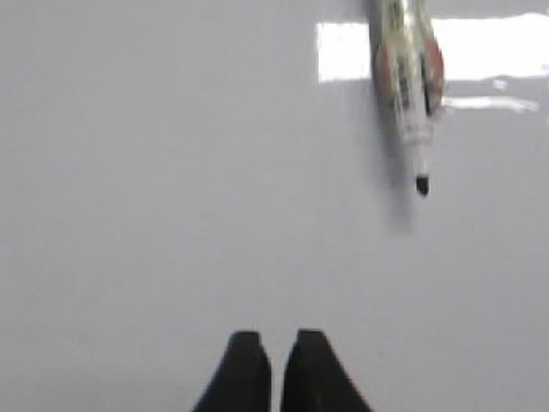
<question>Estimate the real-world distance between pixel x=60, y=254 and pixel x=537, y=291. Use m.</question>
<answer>0.195 meters</answer>
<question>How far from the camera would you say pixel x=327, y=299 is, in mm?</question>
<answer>318 millimeters</answer>
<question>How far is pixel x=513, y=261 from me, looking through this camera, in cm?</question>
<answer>32.2 centimeters</answer>
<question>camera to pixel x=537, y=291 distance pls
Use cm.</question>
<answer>31.8 centimeters</answer>
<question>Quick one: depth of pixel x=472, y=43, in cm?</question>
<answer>35.2 centimeters</answer>
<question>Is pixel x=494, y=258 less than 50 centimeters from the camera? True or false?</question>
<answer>true</answer>
